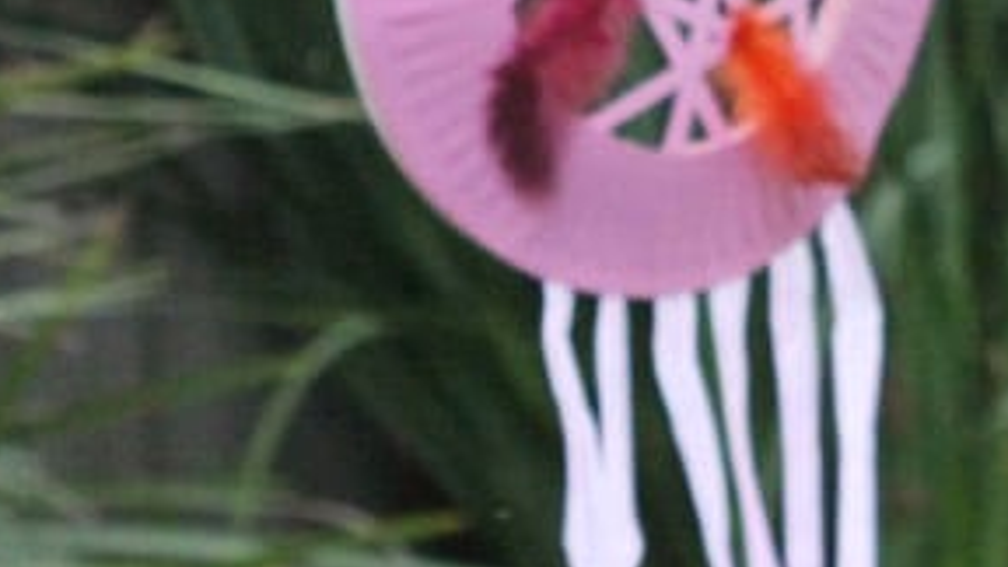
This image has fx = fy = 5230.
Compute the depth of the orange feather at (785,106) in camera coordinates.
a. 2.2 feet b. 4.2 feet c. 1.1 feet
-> b.
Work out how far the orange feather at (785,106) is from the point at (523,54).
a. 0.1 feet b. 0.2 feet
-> b.
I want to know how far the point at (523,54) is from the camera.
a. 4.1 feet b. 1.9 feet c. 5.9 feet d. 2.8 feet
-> a.
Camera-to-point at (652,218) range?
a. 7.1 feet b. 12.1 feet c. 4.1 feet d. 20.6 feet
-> c.
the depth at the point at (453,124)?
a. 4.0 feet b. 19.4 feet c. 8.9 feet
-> a.
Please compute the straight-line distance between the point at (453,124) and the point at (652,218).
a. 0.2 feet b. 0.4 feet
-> a.
